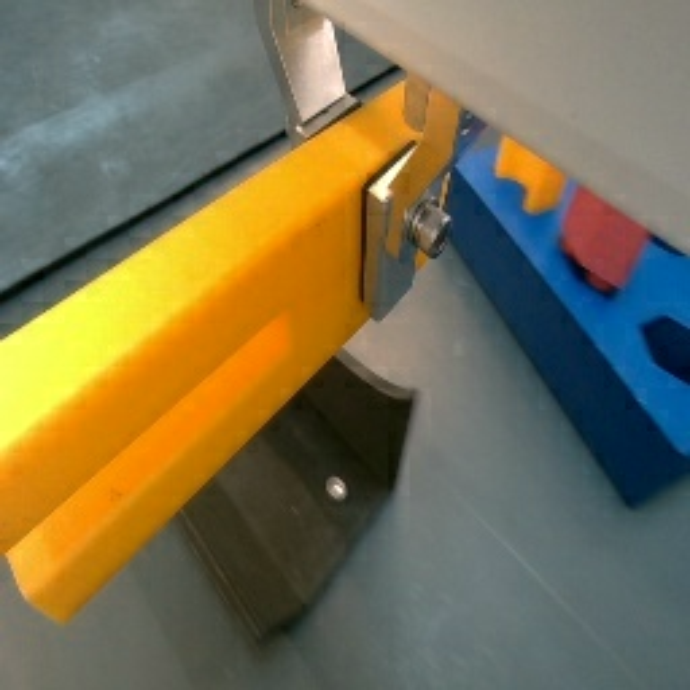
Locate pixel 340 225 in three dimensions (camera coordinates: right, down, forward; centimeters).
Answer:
(0.1, -2.7, 12.6)

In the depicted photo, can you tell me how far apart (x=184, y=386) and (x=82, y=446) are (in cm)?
2.5

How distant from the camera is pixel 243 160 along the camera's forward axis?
0.433 meters

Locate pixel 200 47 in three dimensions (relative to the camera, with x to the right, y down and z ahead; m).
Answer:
(-0.134, -0.220, 0.411)

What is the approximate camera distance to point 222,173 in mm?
420

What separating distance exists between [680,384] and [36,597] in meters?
0.308

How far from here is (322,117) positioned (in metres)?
0.148

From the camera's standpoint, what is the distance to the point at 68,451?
0.294 ft

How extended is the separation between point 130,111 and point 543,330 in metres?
0.370

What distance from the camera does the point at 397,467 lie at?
238mm

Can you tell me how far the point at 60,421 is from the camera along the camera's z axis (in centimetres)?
8.5

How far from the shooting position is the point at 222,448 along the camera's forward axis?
13.2cm

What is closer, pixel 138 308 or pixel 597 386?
pixel 138 308

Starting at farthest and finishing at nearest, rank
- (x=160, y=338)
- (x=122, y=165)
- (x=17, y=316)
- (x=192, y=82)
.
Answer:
(x=192, y=82) > (x=122, y=165) > (x=17, y=316) > (x=160, y=338)

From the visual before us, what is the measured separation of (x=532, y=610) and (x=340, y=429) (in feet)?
0.425

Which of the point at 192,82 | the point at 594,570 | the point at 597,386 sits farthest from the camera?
the point at 192,82

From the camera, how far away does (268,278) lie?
0.112 m

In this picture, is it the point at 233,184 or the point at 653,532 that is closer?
the point at 653,532

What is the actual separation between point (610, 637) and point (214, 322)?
241 millimetres

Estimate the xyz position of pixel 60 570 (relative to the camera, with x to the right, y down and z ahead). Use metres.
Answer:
(-0.068, 0.042, 0.103)

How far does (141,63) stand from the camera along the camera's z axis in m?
0.381

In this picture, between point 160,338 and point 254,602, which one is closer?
point 160,338

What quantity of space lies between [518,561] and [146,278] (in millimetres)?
228
